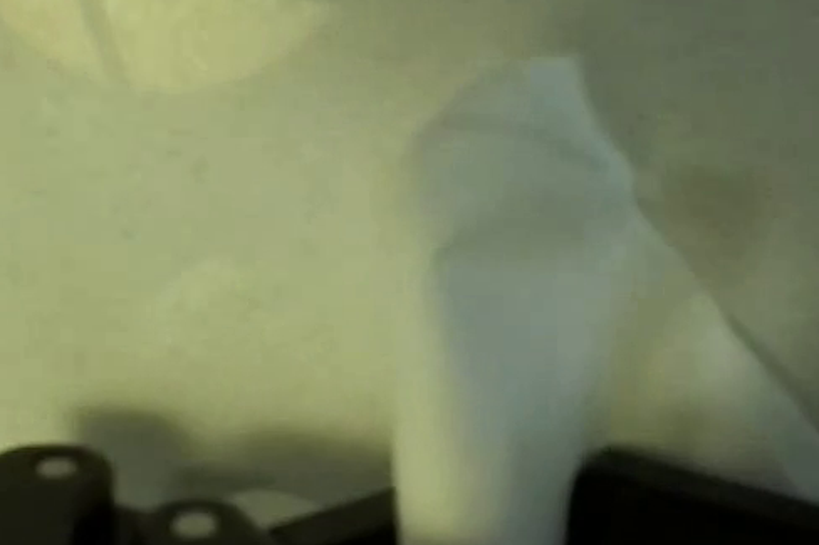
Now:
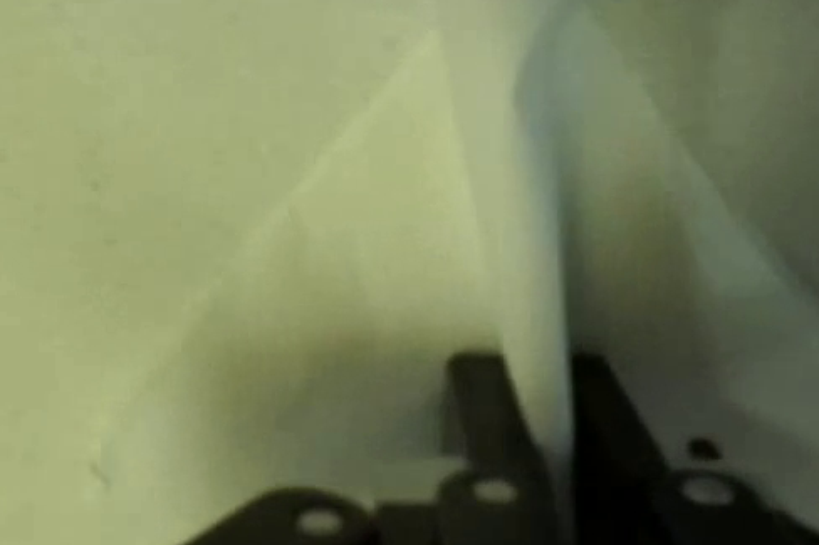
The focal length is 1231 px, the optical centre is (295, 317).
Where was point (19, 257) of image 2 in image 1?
out of view
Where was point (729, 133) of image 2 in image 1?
out of view
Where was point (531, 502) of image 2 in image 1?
on the gripper
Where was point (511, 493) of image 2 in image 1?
on the gripper
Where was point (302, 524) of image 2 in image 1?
on the gripper
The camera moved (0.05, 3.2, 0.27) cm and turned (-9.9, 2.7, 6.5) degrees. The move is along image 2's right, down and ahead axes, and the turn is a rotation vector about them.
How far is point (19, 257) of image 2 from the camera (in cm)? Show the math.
In image 1: out of view, so can't triangulate
Estimated depth: about 16.2 cm
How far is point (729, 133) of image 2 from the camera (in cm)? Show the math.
In image 1: out of view, so can't triangulate
Estimated depth: about 15.1 cm
